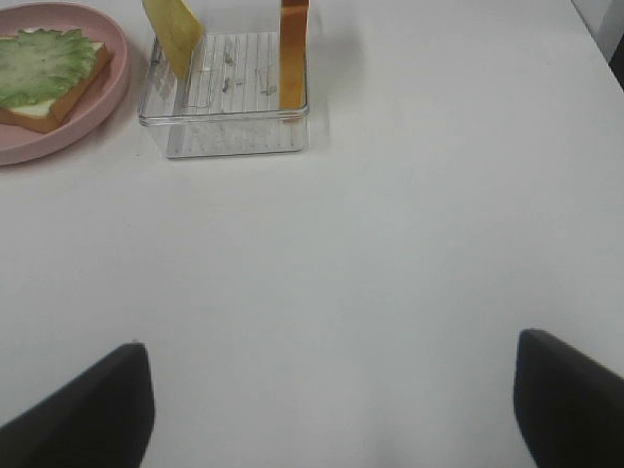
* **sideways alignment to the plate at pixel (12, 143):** Left by 10.1 in
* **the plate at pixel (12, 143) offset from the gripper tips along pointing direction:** 13.9 in
